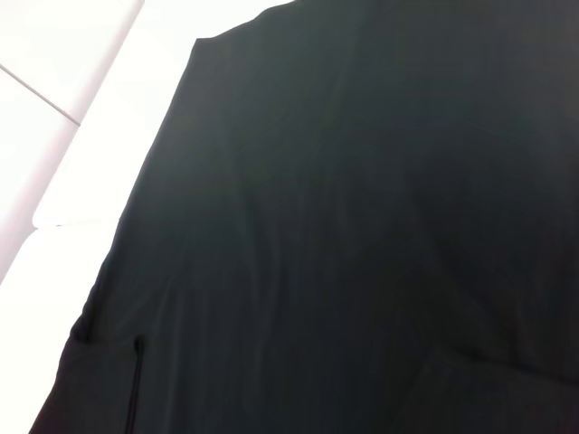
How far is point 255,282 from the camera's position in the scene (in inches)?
17.67

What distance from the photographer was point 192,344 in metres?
0.456

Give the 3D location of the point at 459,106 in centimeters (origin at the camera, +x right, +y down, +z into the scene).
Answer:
(12.3, -8.5, 41.5)

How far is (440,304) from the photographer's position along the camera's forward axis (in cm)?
34.1

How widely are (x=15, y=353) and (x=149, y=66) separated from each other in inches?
17.63

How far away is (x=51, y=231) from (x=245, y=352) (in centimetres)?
45.4

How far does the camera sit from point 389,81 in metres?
0.477

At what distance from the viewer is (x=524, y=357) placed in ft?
0.973

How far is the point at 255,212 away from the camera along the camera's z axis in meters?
0.495

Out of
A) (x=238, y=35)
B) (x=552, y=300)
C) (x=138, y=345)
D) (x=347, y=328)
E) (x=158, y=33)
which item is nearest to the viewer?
(x=552, y=300)

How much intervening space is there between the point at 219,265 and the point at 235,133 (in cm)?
16.5

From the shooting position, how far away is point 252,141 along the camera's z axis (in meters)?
0.556

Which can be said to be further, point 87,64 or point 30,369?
point 87,64

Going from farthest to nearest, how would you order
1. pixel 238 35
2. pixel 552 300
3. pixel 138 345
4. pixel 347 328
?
pixel 238 35 > pixel 138 345 > pixel 347 328 > pixel 552 300

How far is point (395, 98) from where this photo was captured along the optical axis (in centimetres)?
46.2

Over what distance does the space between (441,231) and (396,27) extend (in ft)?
0.769

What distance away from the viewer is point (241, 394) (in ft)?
1.306

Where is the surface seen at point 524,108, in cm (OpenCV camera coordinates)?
(15.7, -7.5, 37.9)

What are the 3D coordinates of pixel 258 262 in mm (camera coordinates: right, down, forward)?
(-31, 37, 459)

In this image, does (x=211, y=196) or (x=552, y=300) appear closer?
(x=552, y=300)

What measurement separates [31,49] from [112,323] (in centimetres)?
53.3

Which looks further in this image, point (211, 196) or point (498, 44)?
point (211, 196)

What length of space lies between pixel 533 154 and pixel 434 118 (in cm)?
8.8
